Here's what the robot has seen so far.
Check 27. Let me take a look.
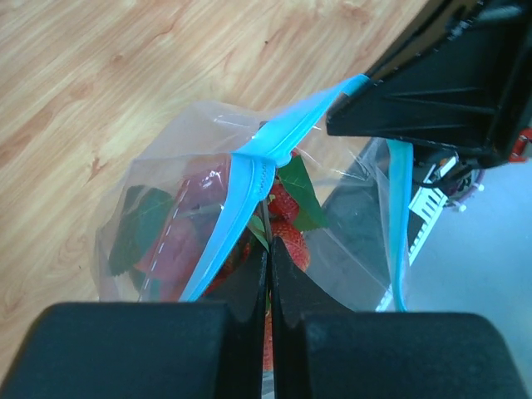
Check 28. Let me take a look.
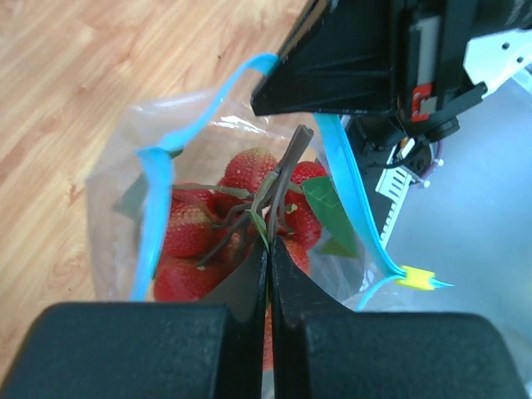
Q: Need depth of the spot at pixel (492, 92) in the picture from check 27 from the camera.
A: Roughly 5.4 inches from the viewpoint.
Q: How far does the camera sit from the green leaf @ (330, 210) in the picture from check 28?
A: Estimated at 6.6 inches.
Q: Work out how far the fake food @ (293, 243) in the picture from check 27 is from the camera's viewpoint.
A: Close to 6.5 inches.
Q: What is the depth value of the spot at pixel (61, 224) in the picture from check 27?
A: 11.4 inches, roughly.
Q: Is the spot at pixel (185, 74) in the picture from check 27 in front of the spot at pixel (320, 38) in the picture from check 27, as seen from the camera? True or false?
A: true
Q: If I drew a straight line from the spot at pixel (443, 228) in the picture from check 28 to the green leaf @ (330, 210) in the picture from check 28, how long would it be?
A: Somewhere around 14.0 inches.
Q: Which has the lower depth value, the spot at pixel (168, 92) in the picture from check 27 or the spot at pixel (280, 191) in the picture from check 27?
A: That's the spot at pixel (280, 191) in the picture from check 27.
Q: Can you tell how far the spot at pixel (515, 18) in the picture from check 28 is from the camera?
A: 4.9 inches or so.
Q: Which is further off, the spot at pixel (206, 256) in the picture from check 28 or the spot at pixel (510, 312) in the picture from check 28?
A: I think the spot at pixel (510, 312) in the picture from check 28.
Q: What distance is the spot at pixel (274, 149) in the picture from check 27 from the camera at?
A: Maybe 5.5 inches.
